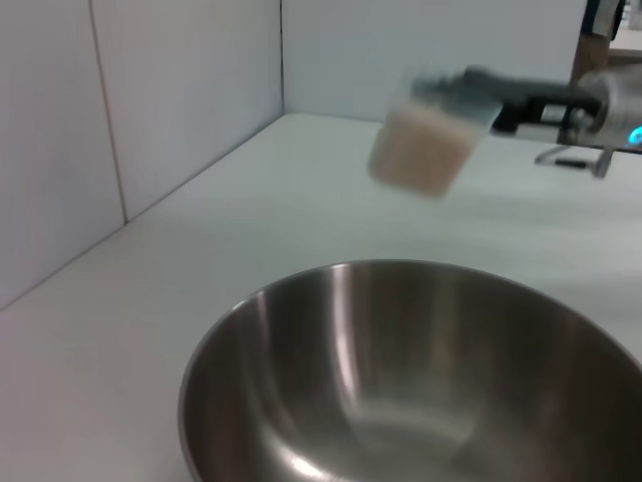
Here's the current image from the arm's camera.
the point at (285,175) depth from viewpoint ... 73.6 cm.
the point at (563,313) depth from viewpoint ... 34.5 cm.
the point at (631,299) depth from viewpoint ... 51.0 cm.
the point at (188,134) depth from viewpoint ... 70.2 cm.
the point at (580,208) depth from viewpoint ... 65.9 cm.
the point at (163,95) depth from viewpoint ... 64.2 cm.
